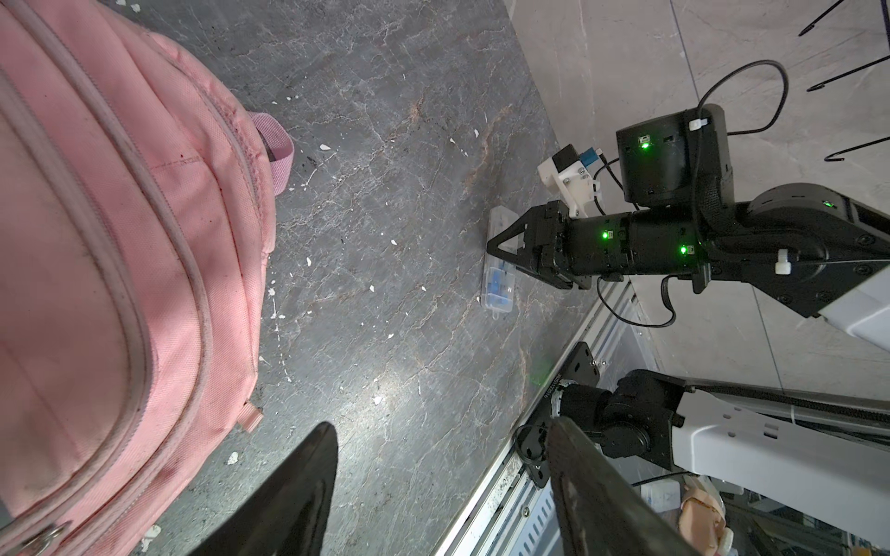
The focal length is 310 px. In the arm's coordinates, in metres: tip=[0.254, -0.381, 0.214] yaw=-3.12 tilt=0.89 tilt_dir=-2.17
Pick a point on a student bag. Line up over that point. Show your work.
Student bag: pixel (96, 241)
Going straight down, the gripper lands at: (297, 379)
Gap right in the image ~ -0.101 m
Gap up in the image ~ 0.065 m
Image right, in the arm's axes = (cos(yaw), sin(yaw)) = (cos(-3.12), sin(-3.12)) = (-1.000, -0.022)
Image up, in the arm's axes = (-sin(yaw), cos(yaw)) = (0.022, -1.000)
Move = gap right * image right + gap up * image up = -0.101 * (-1.000, -0.022) + 0.065 * (0.022, -1.000) = (0.102, -0.063) m
Goal = tip + move = (0.254, -0.381) + (0.102, -0.063) = (0.356, -0.444) m
Distance to move = sqrt(0.102**2 + (-0.063)**2) = 0.120 m
Lined up to begin with (within 0.02 m)? 0.120 >= 0.02, so no
